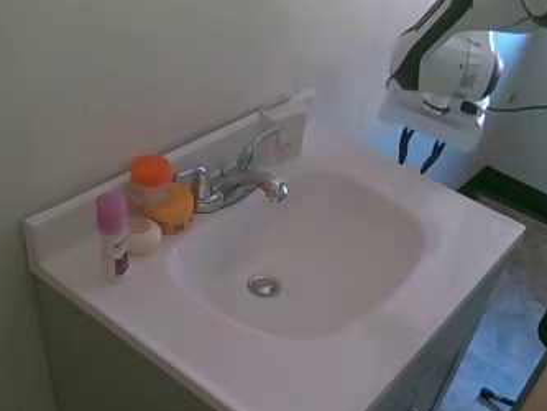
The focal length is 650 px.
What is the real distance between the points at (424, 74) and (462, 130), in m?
0.217
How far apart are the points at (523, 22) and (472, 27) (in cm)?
7.1
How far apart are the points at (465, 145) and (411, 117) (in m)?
0.116
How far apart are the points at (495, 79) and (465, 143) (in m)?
0.191
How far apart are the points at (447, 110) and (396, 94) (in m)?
0.101
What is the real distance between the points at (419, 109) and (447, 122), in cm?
5.8
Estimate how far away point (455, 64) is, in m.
1.035
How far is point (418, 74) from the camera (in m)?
1.036
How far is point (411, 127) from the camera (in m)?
1.259
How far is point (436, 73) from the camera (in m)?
1.038
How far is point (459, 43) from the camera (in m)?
1.041
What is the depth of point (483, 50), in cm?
104.2
